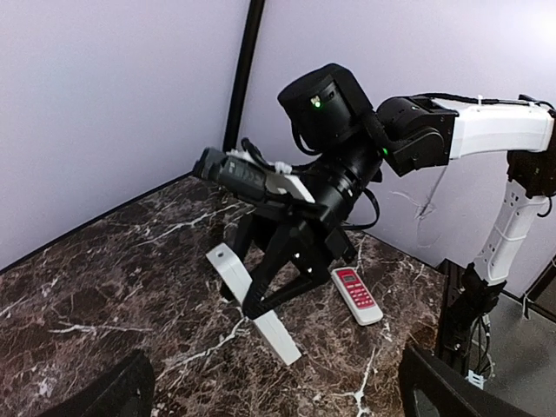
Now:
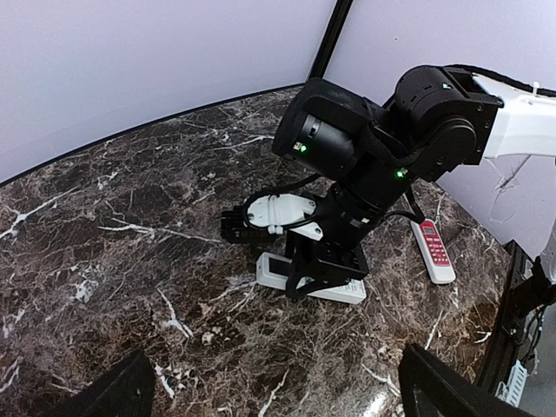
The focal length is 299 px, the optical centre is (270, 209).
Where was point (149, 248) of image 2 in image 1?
[94, 344]
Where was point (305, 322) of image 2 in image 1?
[238, 387]
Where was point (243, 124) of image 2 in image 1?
[162, 215]
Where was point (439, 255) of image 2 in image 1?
[362, 299]
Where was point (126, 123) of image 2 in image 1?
[59, 230]
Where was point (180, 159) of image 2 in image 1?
[109, 259]
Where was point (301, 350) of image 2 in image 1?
[238, 412]
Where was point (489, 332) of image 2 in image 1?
[432, 353]
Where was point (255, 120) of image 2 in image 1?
[173, 209]
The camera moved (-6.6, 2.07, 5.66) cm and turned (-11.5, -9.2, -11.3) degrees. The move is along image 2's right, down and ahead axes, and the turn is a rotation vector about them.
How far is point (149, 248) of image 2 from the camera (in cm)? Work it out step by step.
Same point in image 1: (94, 344)
Lens distortion: too large to triangulate
Estimated depth ≈ 36.1 cm
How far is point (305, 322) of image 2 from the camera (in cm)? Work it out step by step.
Same point in image 1: (238, 387)
Lens distortion: too large to triangulate
Estimated depth ≈ 35.0 cm
